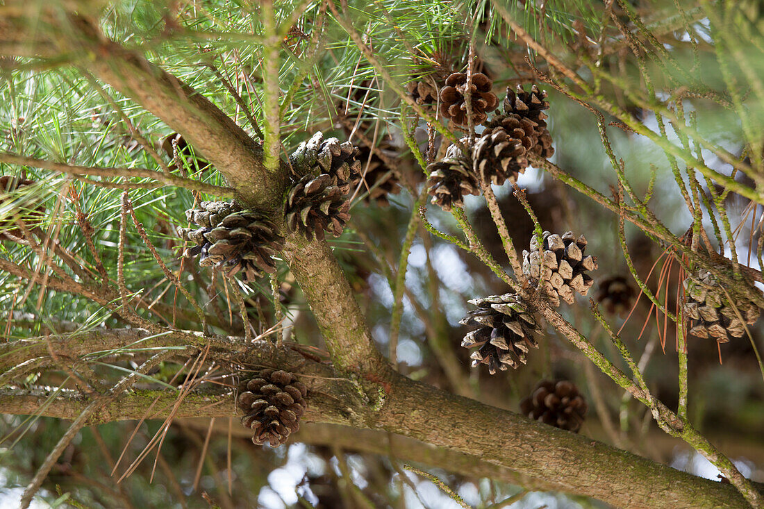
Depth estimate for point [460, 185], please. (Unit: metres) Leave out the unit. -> 0.420
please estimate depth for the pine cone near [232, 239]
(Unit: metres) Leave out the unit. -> 0.434
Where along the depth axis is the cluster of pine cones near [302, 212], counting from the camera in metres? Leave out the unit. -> 0.438
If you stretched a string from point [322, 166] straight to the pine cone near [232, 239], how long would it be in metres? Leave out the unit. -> 0.071
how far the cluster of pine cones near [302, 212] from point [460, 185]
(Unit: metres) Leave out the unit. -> 0.093
